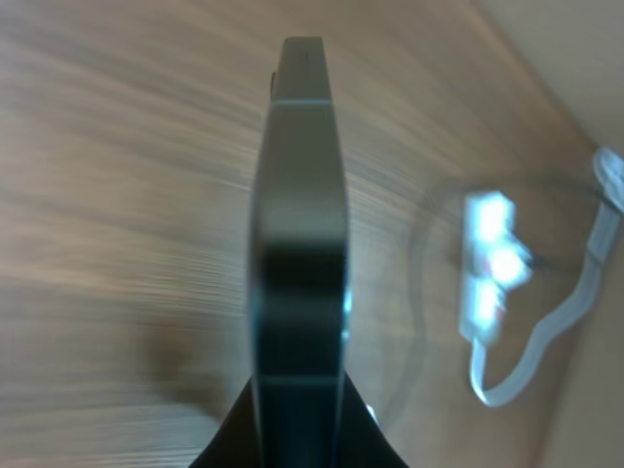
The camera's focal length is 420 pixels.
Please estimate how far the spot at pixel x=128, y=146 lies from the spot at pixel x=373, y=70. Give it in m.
0.240 m
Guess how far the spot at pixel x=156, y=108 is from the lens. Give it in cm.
28.8 cm
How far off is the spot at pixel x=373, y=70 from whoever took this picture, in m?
0.403 m
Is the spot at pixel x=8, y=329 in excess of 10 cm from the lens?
yes
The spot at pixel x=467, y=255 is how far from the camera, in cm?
57.2 cm
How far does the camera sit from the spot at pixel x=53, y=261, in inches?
10.5 in
